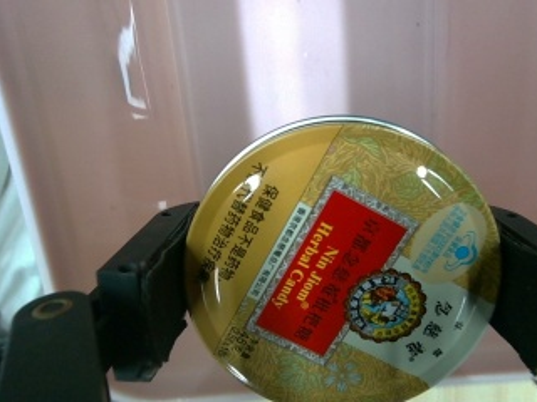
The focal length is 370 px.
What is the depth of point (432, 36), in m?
0.196
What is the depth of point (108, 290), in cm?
6.2
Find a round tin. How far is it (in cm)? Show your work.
Location: (343, 267)
Edge pixels: (187, 258), (499, 258)
Size in the image = 499 - 187 = 312 px
Physical size ≈ 6.1 cm
Depth = focal length × physical size / size in the image = 370 × 6.1 / 312 = 7.2 cm
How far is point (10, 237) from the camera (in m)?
0.268
